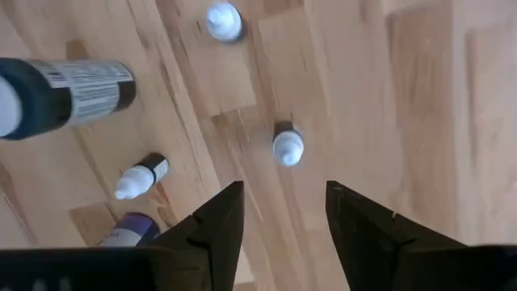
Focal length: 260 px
For the fingertips to be even with the small white-capped bottle at (x=287, y=141), the arm must advance 1.6 inches.
